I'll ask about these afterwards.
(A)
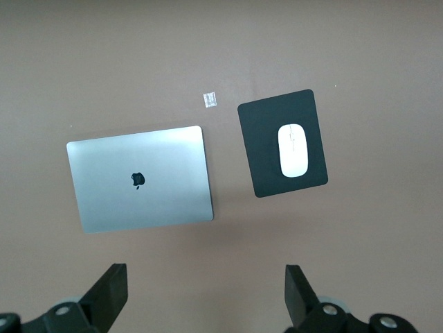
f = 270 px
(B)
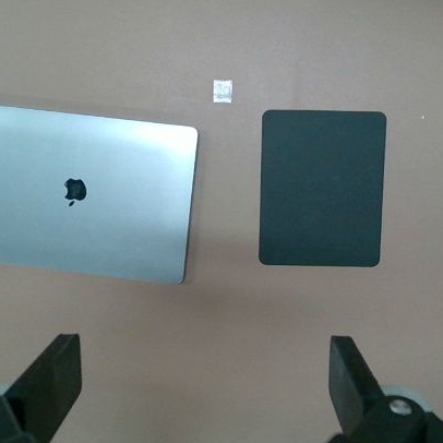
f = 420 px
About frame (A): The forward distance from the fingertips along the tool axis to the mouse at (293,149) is 409 mm.
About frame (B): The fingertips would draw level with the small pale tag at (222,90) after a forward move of 406 mm.
